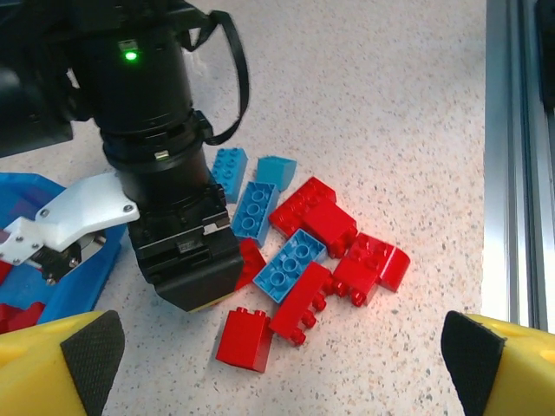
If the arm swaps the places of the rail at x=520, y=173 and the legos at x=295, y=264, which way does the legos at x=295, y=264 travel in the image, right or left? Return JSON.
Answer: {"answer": "right"}
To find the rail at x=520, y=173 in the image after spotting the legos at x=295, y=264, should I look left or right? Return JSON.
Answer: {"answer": "right"}
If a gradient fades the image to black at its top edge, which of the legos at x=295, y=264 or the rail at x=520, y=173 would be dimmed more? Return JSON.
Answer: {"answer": "the rail"}
